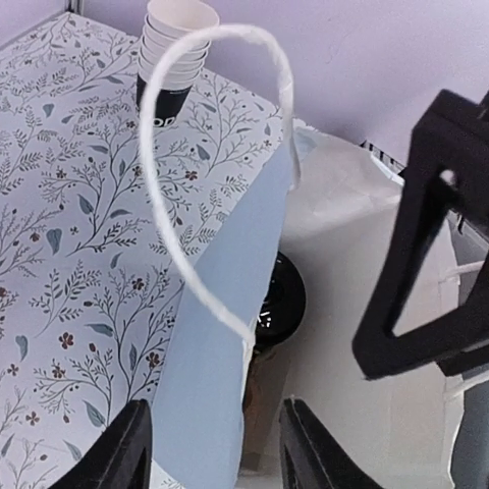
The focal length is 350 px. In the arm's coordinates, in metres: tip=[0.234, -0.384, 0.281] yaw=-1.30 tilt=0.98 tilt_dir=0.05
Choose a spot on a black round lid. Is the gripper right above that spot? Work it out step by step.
Black round lid: pixel (284, 303)
Where the gripper would land: (133, 412)
Error right in the image: about 0.110 m
Error up in the image: about 0.092 m
Image right, in the arm's axes = (cos(yaw), sin(yaw)) = (cos(-1.30), sin(-1.30)) = (0.267, -0.964)
Image up, in the arm's axes = (-sin(yaw), cos(yaw)) = (0.964, 0.267)
Move = error right * image right + error up * image up = 0.110 * (0.267, -0.964) + 0.092 * (0.964, 0.267) = (0.118, -0.081) m
Goal = tip + move = (0.234, -0.384) + (0.118, -0.081) = (0.352, -0.465) m
Length of the move = sqrt(0.118^2 + (-0.081)^2) = 0.143 m
Lined up (within 0.02 m)? 0.143 >= 0.02, so no
